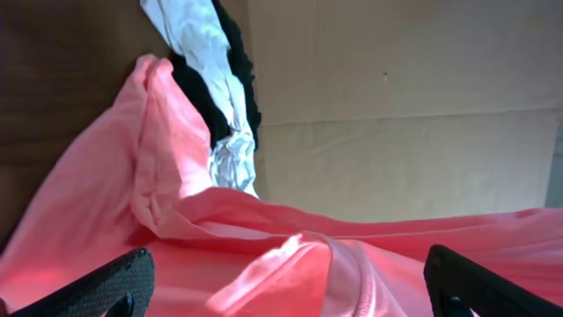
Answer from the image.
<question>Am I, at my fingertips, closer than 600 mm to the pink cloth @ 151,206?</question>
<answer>yes</answer>
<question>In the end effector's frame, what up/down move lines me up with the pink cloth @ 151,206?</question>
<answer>down: 12.9 cm</answer>
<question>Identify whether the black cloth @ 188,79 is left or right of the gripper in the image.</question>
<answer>left</answer>
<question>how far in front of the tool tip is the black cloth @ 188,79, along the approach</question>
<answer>38.6 cm</answer>
